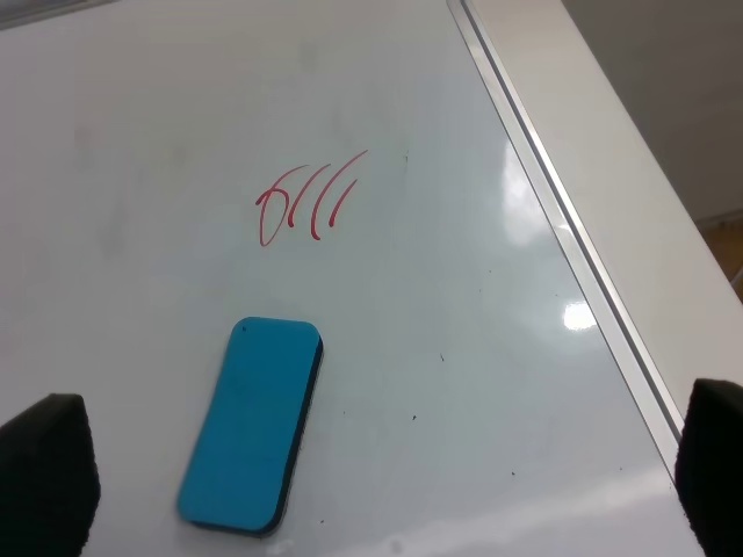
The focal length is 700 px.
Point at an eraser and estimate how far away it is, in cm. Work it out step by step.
Location: (252, 424)
Edge pixels: (225, 530), (276, 319)
Apparent span = sqrt((276 - 225)**2 + (530 - 319)**2) = 217 px
Real span ~ 12.1 cm
Distance from the camera = focal length * real span / apparent span = 700 * 12.1 / 217 = 39.0 cm
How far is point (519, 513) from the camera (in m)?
0.335
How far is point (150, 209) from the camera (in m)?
0.498
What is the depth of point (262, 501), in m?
0.348
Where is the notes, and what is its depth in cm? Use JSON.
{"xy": [307, 207], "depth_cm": 47.8}
